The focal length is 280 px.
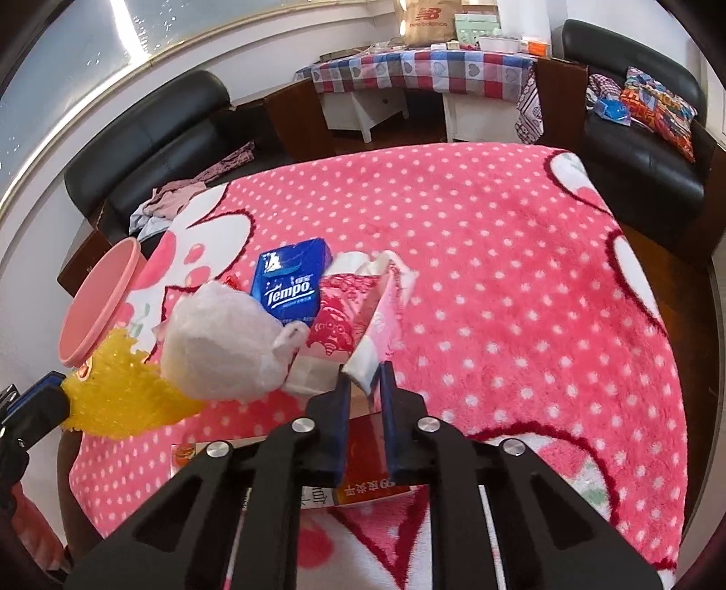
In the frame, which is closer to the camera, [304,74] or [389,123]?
[304,74]

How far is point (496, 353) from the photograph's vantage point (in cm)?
14.4

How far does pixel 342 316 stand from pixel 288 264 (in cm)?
7.1

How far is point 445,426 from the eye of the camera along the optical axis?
3.02 inches

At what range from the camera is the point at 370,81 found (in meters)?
1.049

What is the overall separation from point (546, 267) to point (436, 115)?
1.857 m

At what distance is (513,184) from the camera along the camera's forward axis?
20.9 cm

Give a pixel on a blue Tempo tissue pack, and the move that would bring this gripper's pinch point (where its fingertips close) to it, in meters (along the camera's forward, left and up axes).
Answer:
(293, 282), offset (0.043, 0.046, 0.047)

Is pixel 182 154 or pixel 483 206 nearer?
pixel 483 206

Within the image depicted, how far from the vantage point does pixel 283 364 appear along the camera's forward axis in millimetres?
115

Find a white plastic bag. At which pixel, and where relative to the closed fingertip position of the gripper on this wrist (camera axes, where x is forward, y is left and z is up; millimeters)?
[223, 345], offset (-26, 59, 18)

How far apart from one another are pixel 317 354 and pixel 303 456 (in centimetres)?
5.9

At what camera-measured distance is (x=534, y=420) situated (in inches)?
4.57

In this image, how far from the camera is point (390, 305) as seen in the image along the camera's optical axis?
139 mm

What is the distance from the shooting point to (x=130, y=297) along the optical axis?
0.810ft

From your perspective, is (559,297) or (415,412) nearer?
(415,412)

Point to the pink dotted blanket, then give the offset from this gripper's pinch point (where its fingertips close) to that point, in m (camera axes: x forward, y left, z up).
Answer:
[522,272], offset (0.039, -0.106, 0.054)

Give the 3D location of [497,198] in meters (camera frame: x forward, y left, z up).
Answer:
(0.208, -0.114, 0.086)

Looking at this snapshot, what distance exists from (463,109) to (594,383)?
125.0 centimetres

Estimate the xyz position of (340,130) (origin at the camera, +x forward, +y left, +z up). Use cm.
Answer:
(152.8, 15.1, 105.6)
